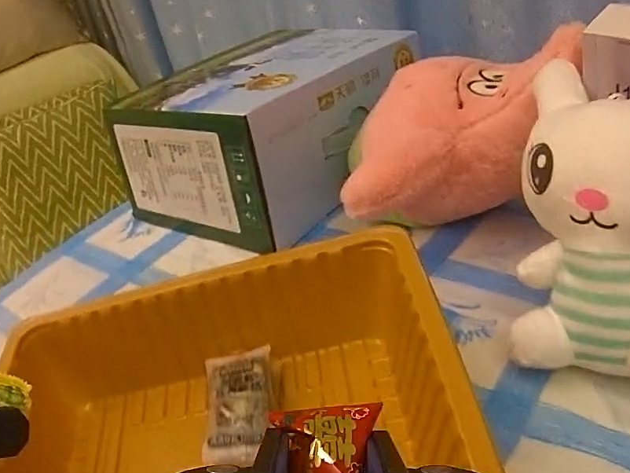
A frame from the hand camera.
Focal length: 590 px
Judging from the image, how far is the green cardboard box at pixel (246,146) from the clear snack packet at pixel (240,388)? 7.7 inches
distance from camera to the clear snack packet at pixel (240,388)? 13.4 inches
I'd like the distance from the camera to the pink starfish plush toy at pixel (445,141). 16.3 inches
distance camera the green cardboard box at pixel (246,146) 17.1 inches
